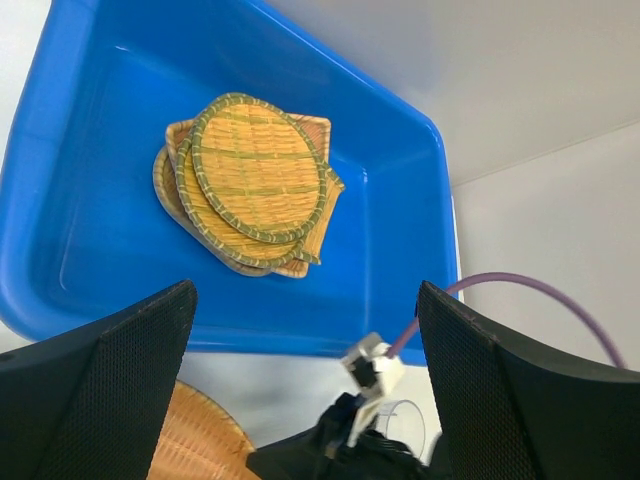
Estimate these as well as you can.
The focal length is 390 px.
**Question:** From the camera's point of view, is the surface at (4, 260) or the surface at (387, 98) farther away? Answer in a sentence.
**Answer:** The surface at (387, 98) is farther.

**Question:** From the camera's point of view, is the surface at (50, 348) or the surface at (524, 24) farther away? Answer in a sentence.
**Answer:** The surface at (524, 24) is farther.

**Question:** From the camera's point of view, is the surface at (294, 160) or the surface at (114, 296) farther away? Answer in a sentence.
**Answer:** The surface at (294, 160) is farther.

**Question:** Estimate depth: the surface at (109, 220). (Unit: mm) Tell me briefly.
**Answer:** Roughly 404 mm.

